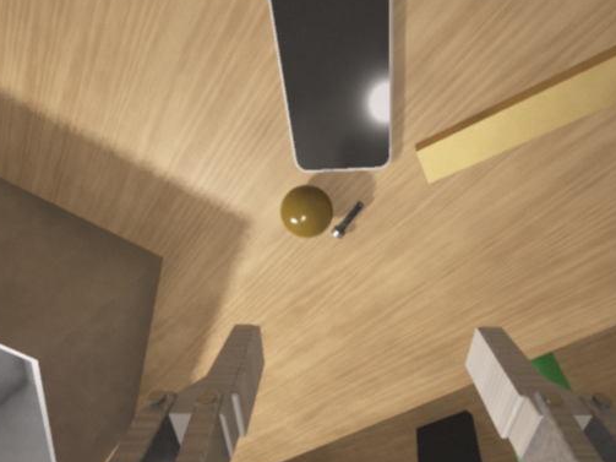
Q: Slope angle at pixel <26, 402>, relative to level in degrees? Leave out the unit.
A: 90
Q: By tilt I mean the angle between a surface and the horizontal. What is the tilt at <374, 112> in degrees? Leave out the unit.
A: 0
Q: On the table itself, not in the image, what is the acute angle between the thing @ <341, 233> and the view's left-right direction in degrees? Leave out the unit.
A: 59
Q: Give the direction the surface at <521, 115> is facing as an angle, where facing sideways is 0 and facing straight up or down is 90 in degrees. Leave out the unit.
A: 90
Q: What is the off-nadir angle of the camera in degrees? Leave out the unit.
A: 31
